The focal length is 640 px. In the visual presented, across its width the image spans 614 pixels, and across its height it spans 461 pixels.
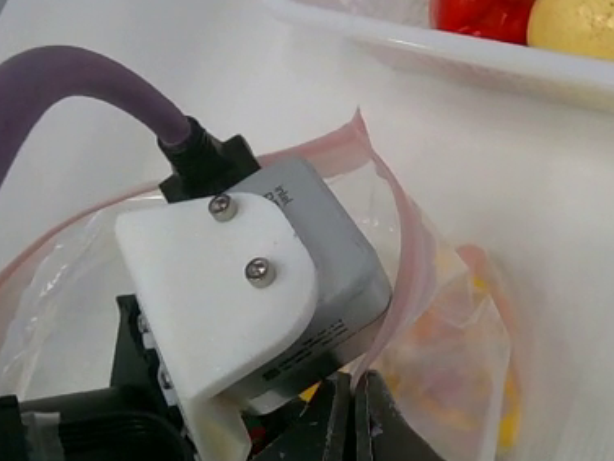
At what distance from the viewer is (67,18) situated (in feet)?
2.075

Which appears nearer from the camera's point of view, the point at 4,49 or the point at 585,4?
the point at 585,4

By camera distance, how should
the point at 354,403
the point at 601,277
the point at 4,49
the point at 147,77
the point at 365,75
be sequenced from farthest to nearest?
the point at 4,49 > the point at 147,77 > the point at 365,75 > the point at 601,277 > the point at 354,403

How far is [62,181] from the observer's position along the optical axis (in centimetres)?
56.4

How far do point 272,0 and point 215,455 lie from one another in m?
0.304

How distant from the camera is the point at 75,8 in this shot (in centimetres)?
63.1

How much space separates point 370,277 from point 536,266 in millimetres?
266

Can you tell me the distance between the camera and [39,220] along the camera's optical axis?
561 millimetres

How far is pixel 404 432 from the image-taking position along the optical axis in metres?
0.101

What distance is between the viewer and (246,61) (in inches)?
20.46

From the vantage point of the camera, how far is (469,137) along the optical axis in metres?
0.415

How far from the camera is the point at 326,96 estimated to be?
0.475m

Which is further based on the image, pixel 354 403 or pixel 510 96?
pixel 510 96

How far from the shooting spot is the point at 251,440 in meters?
0.149

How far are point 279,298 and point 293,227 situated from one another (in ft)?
0.056

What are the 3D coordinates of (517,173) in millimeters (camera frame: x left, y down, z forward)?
(-131, -36, 393)

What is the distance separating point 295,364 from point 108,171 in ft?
1.434

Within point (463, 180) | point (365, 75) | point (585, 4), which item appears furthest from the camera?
point (365, 75)

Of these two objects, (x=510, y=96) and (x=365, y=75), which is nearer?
(x=510, y=96)

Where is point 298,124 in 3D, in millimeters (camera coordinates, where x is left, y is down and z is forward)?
(5, -76, 477)

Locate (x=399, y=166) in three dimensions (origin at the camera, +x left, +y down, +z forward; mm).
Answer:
(-63, -42, 430)

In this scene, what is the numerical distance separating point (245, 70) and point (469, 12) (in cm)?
20.4

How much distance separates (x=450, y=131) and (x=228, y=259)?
321 mm
